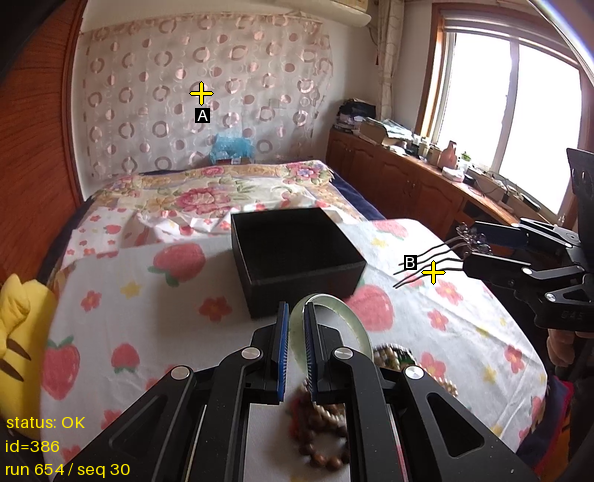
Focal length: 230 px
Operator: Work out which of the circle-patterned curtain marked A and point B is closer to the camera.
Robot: point B
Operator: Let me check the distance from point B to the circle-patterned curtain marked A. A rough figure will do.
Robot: 2017 mm
